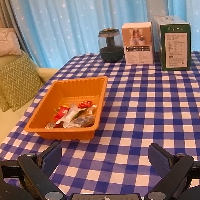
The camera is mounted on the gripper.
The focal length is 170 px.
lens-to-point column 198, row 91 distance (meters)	0.552
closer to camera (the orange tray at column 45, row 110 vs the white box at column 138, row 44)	orange tray
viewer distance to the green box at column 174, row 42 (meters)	0.633
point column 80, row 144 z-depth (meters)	0.470
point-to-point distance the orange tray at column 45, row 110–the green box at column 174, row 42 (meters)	0.554
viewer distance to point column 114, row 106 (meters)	0.580
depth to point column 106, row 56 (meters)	0.876
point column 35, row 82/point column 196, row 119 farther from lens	point column 35, row 82
